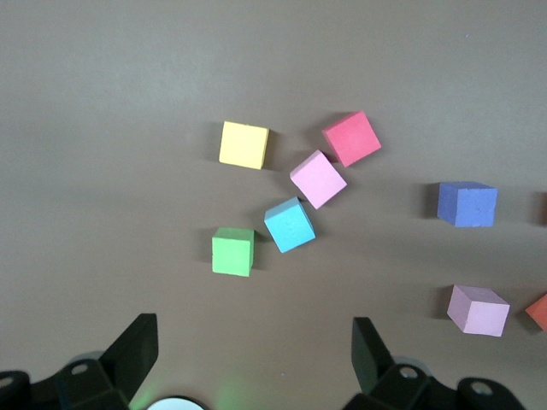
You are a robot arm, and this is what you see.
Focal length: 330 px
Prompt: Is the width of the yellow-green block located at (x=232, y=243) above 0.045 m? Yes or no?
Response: yes

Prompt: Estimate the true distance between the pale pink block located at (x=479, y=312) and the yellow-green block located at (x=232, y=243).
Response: 0.415 m

